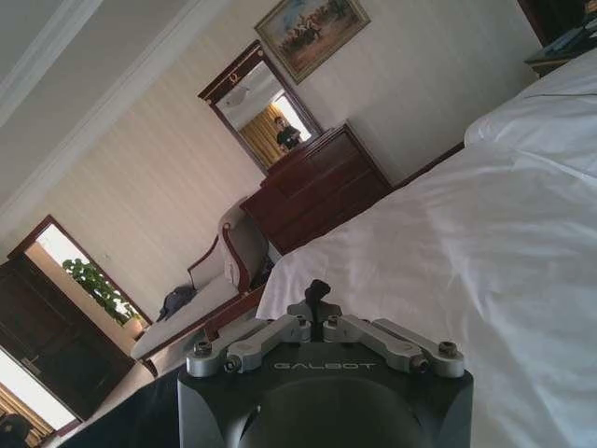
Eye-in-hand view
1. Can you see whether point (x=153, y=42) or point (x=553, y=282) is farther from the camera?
Point (x=153, y=42).
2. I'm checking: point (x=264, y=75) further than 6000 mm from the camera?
No.
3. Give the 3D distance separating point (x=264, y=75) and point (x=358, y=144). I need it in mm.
1103 mm.
